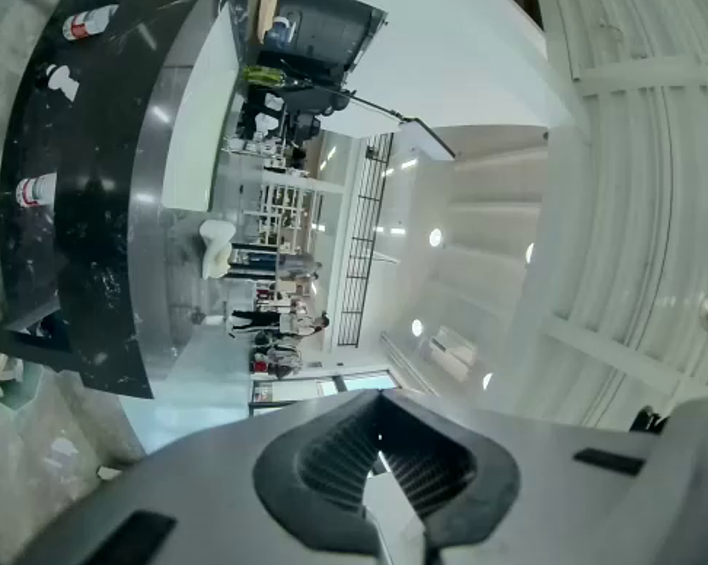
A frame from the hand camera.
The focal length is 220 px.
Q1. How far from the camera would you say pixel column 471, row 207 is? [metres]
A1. That's 5.38 m.

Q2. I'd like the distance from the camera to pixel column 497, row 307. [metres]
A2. Roughly 4.61 m from the viewpoint.

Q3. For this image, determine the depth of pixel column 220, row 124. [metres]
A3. Estimated at 0.51 m.

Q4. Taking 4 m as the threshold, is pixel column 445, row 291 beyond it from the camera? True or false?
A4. True.

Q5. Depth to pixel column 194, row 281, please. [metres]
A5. 0.51 m, roughly.

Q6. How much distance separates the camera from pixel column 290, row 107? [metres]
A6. Around 1.63 m.

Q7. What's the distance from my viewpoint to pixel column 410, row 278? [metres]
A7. The camera is 6.88 m from pixel column 410, row 278.

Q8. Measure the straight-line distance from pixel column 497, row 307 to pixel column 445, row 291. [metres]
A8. Roughly 1.75 m in a straight line.

